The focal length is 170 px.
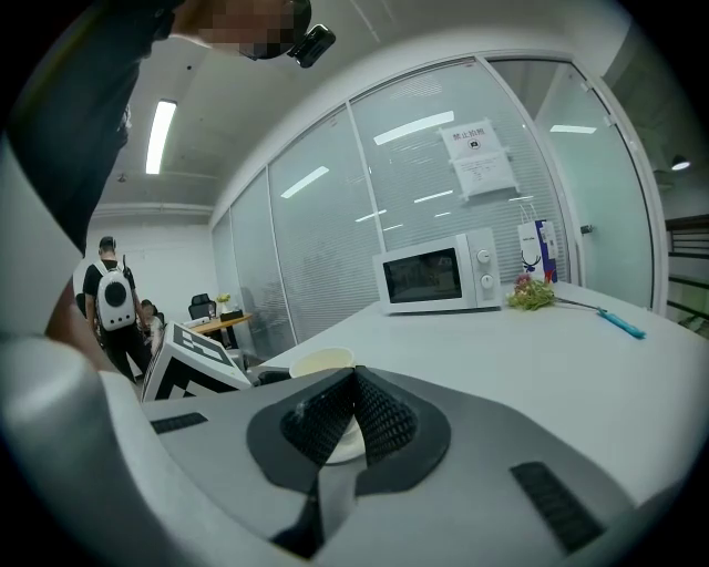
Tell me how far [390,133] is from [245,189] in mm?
1919

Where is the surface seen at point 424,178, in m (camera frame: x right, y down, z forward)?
(0.408, -0.614, 0.836)

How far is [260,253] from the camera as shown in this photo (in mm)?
1729

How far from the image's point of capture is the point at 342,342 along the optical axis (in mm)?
487

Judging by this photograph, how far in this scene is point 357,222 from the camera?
3.579ft

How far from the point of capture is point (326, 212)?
3.955 ft

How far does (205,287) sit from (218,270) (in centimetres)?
43.9

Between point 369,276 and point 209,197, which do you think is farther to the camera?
point 209,197

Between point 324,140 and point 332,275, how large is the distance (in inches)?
44.49

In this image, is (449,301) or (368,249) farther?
(368,249)

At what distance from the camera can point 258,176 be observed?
161.3 centimetres

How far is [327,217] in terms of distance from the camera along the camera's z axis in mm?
1208

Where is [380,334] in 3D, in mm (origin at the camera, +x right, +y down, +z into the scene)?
(78, 151, 487)

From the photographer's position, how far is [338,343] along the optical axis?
484mm

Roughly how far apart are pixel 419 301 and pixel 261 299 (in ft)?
6.091

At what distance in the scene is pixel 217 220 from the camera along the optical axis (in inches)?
92.90

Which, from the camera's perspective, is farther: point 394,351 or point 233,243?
point 233,243
